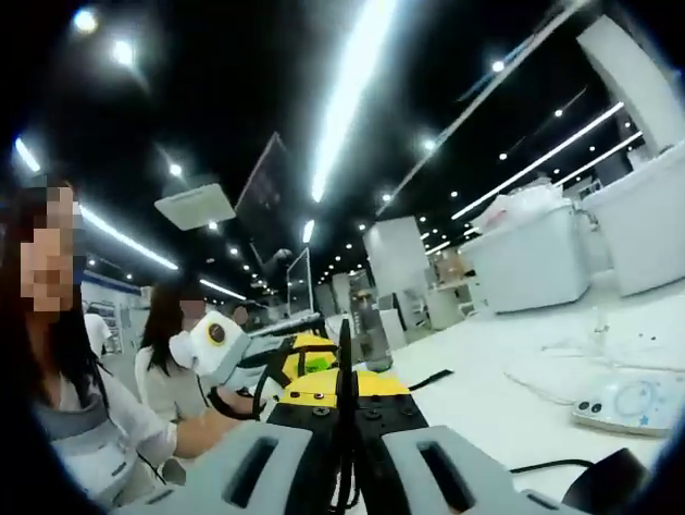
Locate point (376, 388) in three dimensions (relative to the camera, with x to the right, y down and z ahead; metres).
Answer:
(0.014, 0.055, 0.085)

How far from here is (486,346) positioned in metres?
0.431

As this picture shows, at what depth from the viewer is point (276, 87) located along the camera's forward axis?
5.655 ft

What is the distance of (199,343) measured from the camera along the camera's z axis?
20.5 cm

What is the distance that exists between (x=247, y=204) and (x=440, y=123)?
298.4 cm

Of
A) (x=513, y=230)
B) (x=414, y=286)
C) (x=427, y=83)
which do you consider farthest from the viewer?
(x=414, y=286)

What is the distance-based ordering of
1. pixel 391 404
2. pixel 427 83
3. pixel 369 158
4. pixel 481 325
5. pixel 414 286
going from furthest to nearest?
pixel 414 286 → pixel 369 158 → pixel 427 83 → pixel 481 325 → pixel 391 404

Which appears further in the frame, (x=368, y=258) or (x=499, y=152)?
(x=368, y=258)

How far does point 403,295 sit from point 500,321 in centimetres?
437.0

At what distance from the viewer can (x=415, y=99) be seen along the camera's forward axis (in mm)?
2253

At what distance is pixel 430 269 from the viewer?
166.55 inches

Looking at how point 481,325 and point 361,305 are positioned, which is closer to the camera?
point 361,305

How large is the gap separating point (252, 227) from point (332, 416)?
118.4 cm

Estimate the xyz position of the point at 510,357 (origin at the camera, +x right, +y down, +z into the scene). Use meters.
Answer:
(0.314, 0.190, 0.317)

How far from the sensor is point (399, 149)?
323.0cm

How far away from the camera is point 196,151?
6.767 feet

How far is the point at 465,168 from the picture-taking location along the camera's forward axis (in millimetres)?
3891

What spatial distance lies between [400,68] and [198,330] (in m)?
2.735

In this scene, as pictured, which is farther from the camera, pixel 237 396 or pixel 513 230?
pixel 513 230

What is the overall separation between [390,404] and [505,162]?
5.376 m

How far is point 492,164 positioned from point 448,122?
6.319ft

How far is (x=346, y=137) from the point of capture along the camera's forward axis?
281.0cm

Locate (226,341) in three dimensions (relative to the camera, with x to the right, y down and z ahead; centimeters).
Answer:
(-13.4, 9.5, 22.8)
